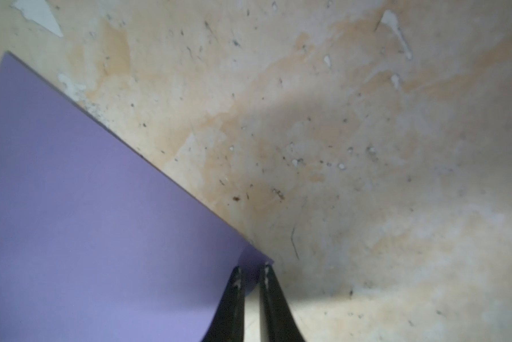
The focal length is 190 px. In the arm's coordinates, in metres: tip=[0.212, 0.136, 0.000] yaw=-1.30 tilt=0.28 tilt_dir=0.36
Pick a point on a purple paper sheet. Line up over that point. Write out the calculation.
Purple paper sheet: at (100, 257)
Where the gripper would land: (247, 276)
Error right in the picture ≈ -0.070 m
Error up in the picture ≈ 0.011 m
Picture right, in the arm's axes = (cos(yaw), sin(yaw)) = (cos(-1.30), sin(-1.30)) = (0.267, -0.964)
Picture up, in the arm's axes = (-sin(yaw), cos(yaw)) = (0.964, 0.267)
Move = error right × picture right + error up × picture up = -0.070 × (0.267, -0.964) + 0.011 × (0.964, 0.267) = (-0.008, 0.070) m
New position = tip + move = (0.212, 0.136) + (-0.008, 0.070) = (0.204, 0.206) m
Distance to move = √((-0.008)² + 0.070²) = 0.070 m
Lined up before moving (within 0.02 m)? 0.070 ≥ 0.02, so no
